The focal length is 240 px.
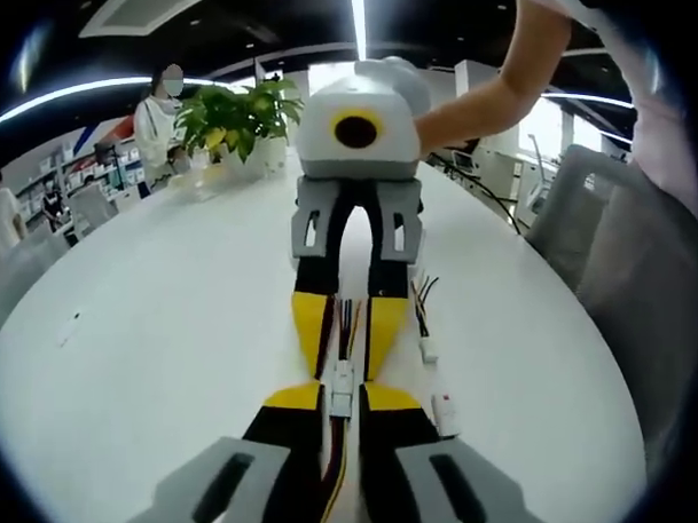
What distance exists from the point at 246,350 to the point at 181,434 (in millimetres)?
76

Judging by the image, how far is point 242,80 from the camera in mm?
4027

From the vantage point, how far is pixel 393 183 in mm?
160

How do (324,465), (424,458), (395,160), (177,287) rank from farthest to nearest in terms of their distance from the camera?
(177,287)
(395,160)
(324,465)
(424,458)

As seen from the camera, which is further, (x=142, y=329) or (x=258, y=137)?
(x=258, y=137)

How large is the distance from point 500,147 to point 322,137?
493.4cm

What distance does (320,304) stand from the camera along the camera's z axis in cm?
13.4

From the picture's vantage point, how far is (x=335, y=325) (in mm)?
165

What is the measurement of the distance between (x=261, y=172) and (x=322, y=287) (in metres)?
0.57

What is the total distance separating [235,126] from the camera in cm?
48.5

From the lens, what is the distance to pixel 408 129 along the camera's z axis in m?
0.12

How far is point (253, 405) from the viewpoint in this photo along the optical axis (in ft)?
0.36

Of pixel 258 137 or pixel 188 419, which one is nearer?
pixel 188 419

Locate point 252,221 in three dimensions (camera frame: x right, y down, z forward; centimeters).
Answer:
(-14.9, -6.3, 34.9)

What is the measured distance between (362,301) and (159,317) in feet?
0.62

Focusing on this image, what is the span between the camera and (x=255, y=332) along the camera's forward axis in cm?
16.0

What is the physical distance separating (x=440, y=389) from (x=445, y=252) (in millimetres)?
166

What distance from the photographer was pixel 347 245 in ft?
0.88

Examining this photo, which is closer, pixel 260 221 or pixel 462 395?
pixel 462 395

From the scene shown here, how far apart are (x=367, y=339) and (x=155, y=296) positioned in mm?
226

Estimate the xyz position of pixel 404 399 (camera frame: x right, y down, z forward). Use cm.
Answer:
(2.3, 5.7, 8.5)

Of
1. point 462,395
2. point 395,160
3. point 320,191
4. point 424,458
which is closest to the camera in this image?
point 424,458

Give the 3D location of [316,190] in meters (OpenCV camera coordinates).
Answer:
(-0.022, -0.049, 0.160)
